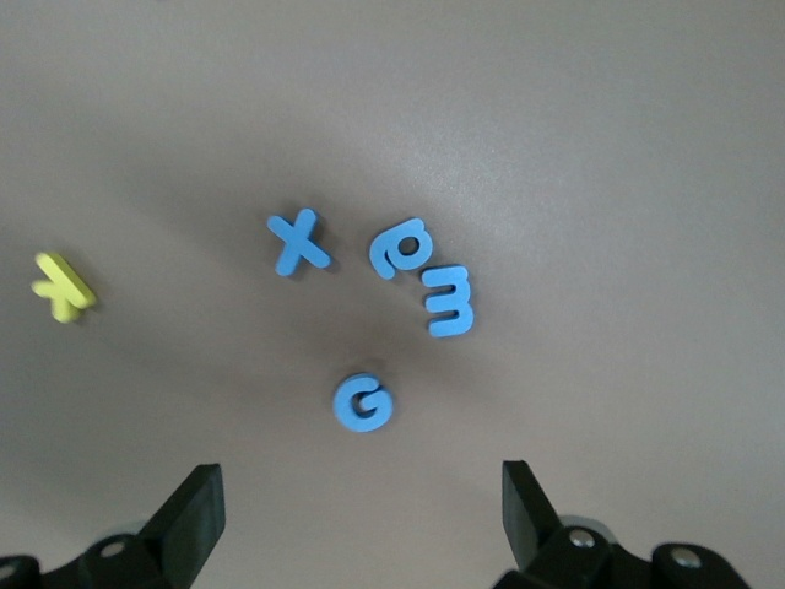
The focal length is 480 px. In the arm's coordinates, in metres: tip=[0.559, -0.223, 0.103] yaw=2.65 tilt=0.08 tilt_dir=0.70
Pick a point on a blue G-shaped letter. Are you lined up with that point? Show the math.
Blue G-shaped letter: pixel (361, 404)
Going straight down, the gripper lands at: (379, 368)
Gap right in the picture ≈ -0.010 m
Gap up in the picture ≈ -0.020 m
Picture right, in the arm's axes = (cos(yaw), sin(yaw)) = (cos(2.65), sin(2.65)) = (-0.882, 0.472)
Picture up, in the arm's axes = (-sin(yaw), cos(yaw)) = (-0.472, -0.882)
Move = gap right × picture right + gap up × picture up = -0.010 × (-0.882, 0.472) + (-0.020) × (-0.472, -0.882) = (0.018, 0.013) m
Target = tip + move = (0.559, -0.223) + (0.018, 0.013) = (0.577, -0.210) m
Length of the move = √(0.018² + 0.013²) = 0.022 m
Lined up (within 0.02 m)? 0.022 ≥ 0.02, so no
